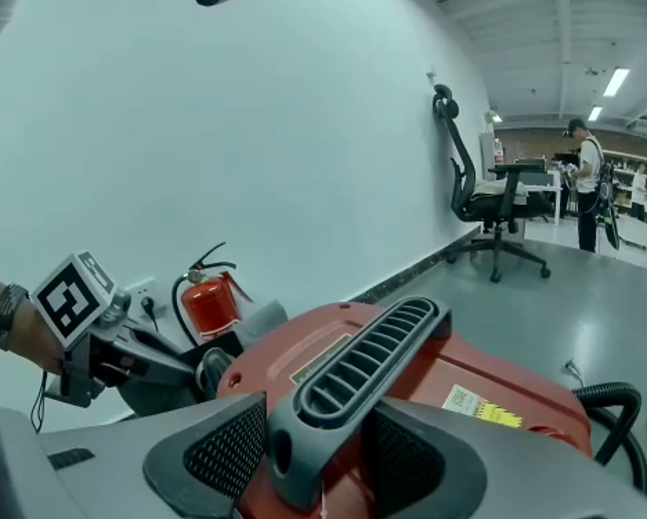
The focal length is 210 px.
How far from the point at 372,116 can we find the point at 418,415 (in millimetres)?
1078

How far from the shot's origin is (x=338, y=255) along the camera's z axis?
2.760ft

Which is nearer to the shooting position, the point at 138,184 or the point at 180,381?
the point at 180,381

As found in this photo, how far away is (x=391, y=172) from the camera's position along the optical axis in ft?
3.197

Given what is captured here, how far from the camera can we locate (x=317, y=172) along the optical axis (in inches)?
29.07

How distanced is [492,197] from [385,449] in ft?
4.378

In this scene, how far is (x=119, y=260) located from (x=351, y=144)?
2.896 ft

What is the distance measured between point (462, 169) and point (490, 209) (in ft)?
1.265

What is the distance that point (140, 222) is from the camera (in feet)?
1.426

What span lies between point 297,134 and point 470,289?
3.590ft

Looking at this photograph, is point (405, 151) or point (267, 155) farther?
point (405, 151)

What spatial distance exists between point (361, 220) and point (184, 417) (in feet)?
2.935

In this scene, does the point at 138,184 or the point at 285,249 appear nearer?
the point at 138,184

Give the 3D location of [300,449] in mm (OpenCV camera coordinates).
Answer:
(-8, 75, 62)

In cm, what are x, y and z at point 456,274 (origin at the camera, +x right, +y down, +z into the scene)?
(83.3, 7.4, 118.9)

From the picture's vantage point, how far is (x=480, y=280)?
1066 mm

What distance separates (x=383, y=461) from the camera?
2.71 inches

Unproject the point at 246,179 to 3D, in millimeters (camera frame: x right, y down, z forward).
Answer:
(-226, -246, 597)

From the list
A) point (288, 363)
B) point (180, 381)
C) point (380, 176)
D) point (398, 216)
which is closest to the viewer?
point (288, 363)

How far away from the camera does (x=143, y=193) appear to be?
0.431 metres

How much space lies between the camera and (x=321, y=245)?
2.582ft

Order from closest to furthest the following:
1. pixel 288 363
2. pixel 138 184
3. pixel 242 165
pixel 288 363 < pixel 138 184 < pixel 242 165

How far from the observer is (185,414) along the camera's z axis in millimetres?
59
